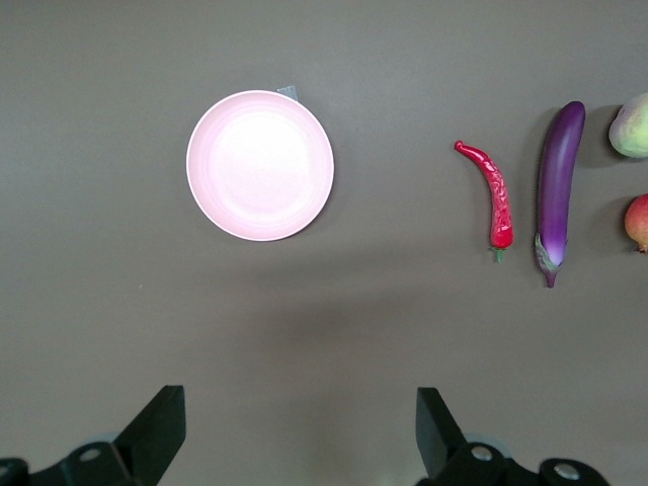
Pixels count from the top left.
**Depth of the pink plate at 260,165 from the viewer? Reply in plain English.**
In this image, the depth of the pink plate at 260,165 is roughly 537 mm.

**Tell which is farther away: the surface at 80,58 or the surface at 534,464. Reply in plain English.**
In terms of distance to the camera, between the surface at 80,58 and the surface at 534,464 the larger belongs to the surface at 534,464.

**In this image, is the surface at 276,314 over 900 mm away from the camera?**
no

